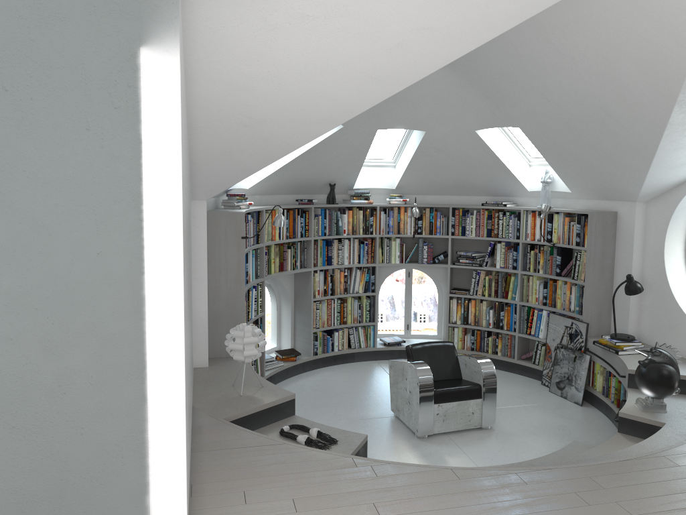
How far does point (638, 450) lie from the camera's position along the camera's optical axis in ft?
13.5

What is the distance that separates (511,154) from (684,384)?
3.08 metres

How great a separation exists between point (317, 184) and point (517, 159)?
2.44 m

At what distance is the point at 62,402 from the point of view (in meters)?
2.53

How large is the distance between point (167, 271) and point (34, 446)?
0.92m

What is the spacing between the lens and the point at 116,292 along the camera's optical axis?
2537 mm

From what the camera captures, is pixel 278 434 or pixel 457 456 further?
pixel 457 456

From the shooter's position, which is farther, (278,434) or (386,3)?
(278,434)

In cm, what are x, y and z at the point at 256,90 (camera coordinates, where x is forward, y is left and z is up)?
(354, 52, 89)

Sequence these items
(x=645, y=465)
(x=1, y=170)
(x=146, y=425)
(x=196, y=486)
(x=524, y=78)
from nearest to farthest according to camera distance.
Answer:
(x=1, y=170)
(x=146, y=425)
(x=196, y=486)
(x=645, y=465)
(x=524, y=78)

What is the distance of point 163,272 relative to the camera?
2575 mm

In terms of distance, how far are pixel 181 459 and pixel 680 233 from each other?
5.37 metres

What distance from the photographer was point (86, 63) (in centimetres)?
242

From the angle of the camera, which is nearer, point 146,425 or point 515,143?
point 146,425

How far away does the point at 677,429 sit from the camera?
14.7 feet

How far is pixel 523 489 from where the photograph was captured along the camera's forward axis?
127 inches

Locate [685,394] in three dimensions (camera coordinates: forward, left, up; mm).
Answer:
(5215, -3009, -1359)

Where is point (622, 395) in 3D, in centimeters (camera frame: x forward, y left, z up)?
(571, -269, -150)

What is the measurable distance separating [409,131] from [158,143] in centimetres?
504

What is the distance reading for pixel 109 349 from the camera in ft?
8.38

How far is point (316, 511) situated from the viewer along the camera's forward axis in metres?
3.00

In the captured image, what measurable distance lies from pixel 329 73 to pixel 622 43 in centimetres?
197

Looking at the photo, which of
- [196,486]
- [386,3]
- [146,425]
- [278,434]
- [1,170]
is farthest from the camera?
[278,434]
